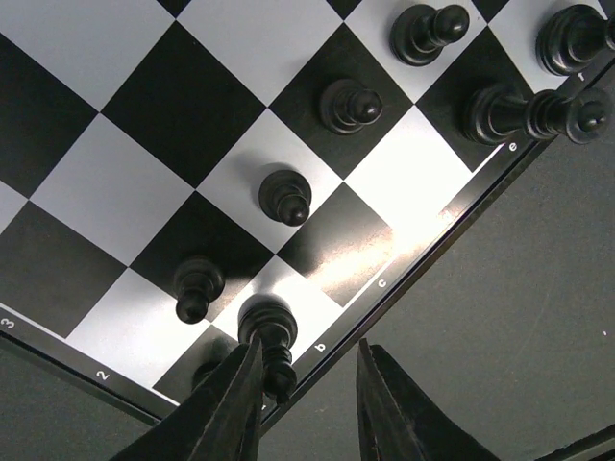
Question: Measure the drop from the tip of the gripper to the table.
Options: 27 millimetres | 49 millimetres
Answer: 49 millimetres

